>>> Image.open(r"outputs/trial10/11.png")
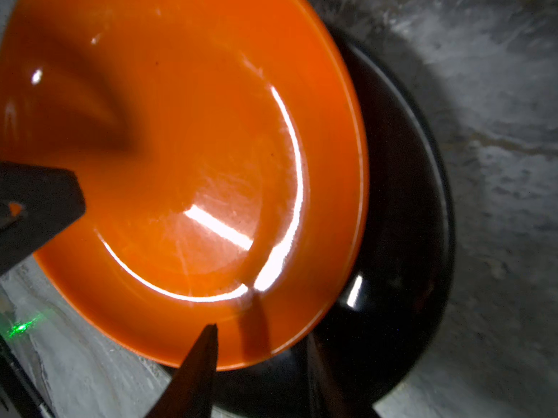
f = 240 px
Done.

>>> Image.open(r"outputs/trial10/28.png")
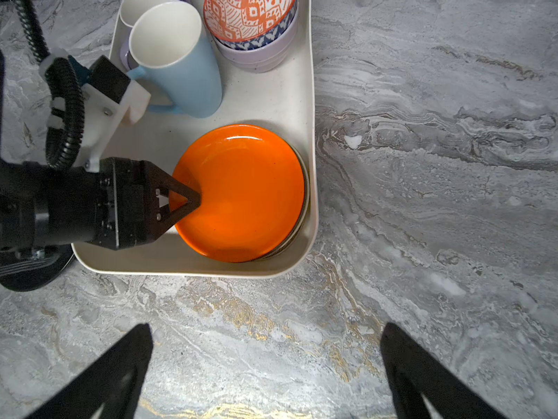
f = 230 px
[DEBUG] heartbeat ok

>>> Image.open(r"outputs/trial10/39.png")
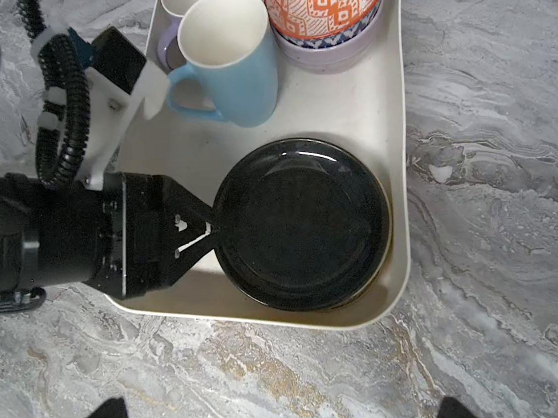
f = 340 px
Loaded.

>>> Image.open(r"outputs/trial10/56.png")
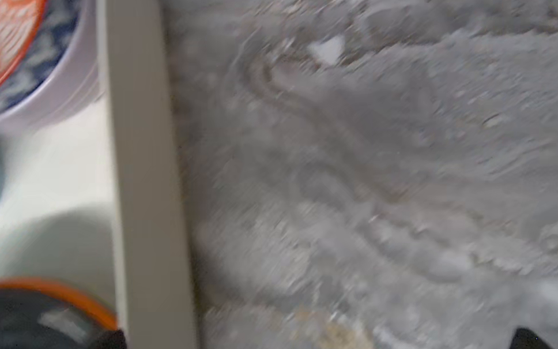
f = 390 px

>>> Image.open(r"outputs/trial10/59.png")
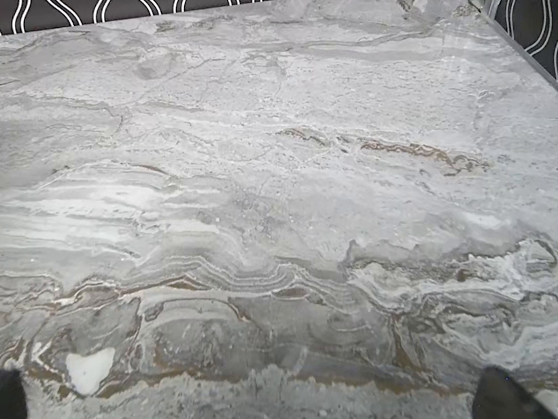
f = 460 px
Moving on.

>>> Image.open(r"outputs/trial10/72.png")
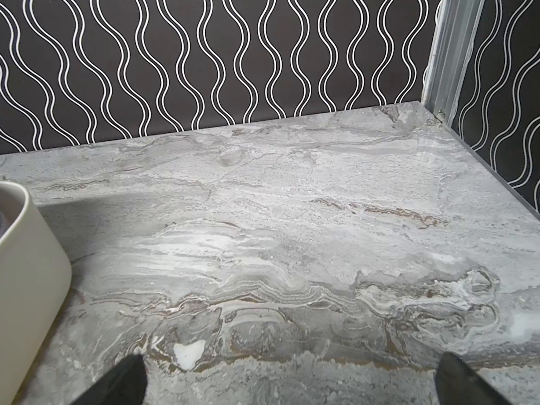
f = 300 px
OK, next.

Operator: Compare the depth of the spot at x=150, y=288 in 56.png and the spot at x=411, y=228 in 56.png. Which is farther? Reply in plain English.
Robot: The farther one is the spot at x=411, y=228 in 56.png.
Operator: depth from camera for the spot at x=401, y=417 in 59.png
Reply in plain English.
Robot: About 7.6 inches from the camera.
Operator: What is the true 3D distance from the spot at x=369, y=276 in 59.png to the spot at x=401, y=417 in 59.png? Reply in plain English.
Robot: I get 2.3 inches.
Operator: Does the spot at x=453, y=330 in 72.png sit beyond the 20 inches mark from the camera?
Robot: No
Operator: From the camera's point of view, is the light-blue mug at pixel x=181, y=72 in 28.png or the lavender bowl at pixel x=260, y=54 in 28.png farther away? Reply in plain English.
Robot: I think the lavender bowl.
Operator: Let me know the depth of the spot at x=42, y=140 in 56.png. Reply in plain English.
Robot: Around 10.4 inches.
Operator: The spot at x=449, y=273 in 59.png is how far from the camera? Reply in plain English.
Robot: About 9.0 inches.
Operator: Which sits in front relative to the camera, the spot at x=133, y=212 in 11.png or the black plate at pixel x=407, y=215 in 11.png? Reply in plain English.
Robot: The nearer one is the black plate at pixel x=407, y=215 in 11.png.
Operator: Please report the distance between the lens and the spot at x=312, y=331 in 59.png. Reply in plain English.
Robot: I'd say 8.4 inches.
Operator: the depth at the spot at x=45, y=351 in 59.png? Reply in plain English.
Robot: Close to 8.2 inches.
